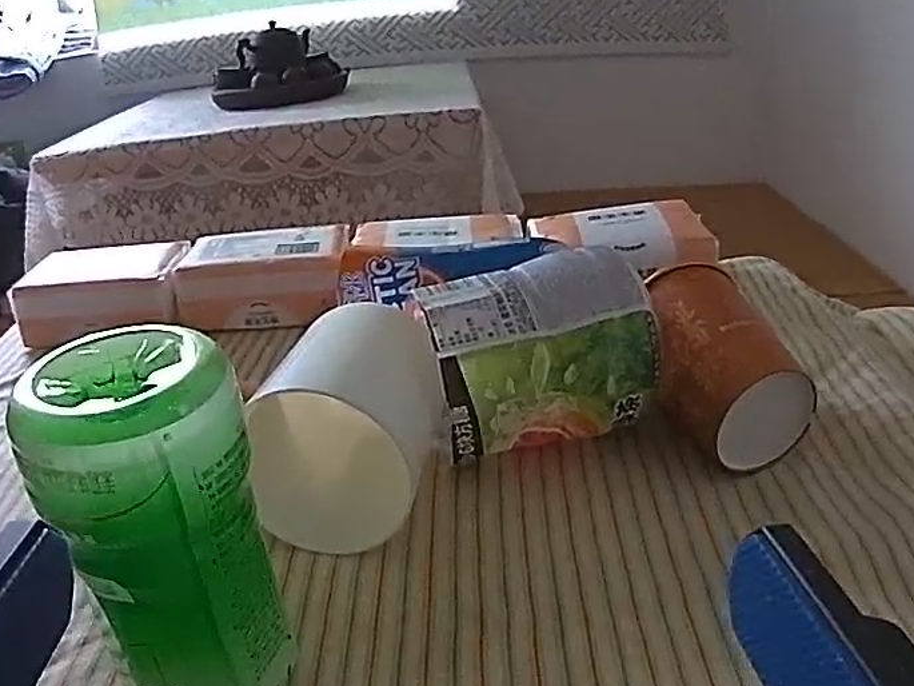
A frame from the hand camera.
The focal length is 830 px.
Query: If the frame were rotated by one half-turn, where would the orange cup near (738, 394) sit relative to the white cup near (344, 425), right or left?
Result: left
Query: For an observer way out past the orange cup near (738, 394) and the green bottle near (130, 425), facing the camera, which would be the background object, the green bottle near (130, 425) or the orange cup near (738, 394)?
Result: the green bottle
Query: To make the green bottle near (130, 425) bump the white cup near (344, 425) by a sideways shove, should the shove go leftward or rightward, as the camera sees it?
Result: rightward
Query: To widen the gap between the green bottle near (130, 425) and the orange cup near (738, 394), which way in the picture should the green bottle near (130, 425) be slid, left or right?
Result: left
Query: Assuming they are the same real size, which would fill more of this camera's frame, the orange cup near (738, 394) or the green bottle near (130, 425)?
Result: the green bottle
